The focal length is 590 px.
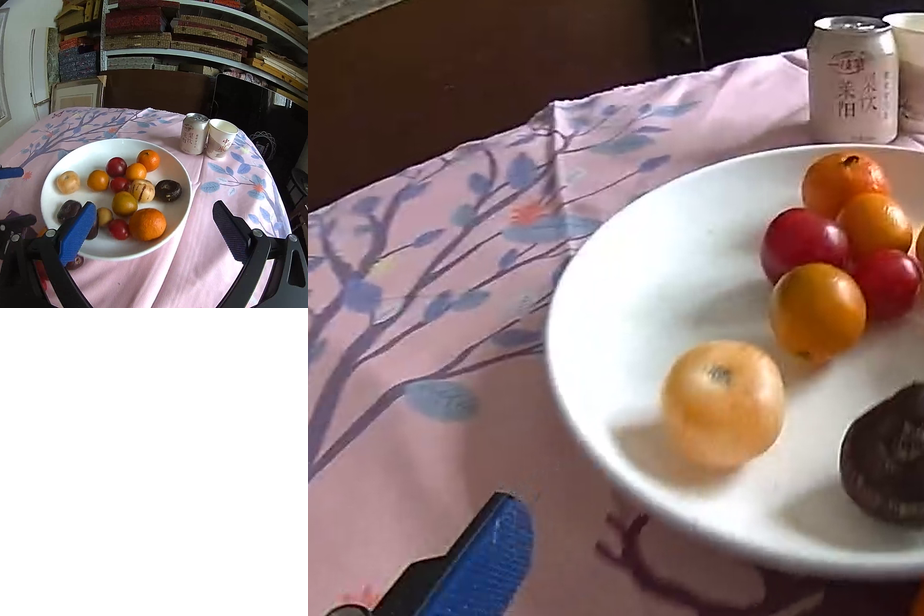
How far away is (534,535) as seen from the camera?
0.638 ft

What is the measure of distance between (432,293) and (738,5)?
35.33 inches

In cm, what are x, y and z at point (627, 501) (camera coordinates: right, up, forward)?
(0.2, -6.7, 19.7)

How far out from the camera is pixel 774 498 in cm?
17.5

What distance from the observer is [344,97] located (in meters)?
0.962

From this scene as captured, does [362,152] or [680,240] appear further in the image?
[362,152]

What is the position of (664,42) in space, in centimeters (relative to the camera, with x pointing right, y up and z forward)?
(7.2, 51.3, 105.7)

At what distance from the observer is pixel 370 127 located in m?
0.997

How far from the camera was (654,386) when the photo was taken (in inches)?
8.95

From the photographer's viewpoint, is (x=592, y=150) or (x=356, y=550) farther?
(x=592, y=150)

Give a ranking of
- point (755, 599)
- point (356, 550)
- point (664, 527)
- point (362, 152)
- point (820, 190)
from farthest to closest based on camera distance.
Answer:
point (362, 152), point (820, 190), point (356, 550), point (664, 527), point (755, 599)

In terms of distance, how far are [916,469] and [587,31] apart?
104.8cm

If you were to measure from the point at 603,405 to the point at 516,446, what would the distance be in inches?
1.86

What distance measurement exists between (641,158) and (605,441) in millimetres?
280

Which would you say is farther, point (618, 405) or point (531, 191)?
point (531, 191)

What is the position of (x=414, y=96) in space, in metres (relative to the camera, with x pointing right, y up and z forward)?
(-0.391, 0.384, 0.997)

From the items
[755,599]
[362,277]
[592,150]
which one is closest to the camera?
[755,599]

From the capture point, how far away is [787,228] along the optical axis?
9.42 inches

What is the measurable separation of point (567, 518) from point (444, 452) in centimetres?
6.8

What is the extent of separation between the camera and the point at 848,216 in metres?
0.249

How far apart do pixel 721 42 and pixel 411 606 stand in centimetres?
110.1

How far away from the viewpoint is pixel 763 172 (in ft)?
1.033

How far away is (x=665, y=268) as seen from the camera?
280 mm
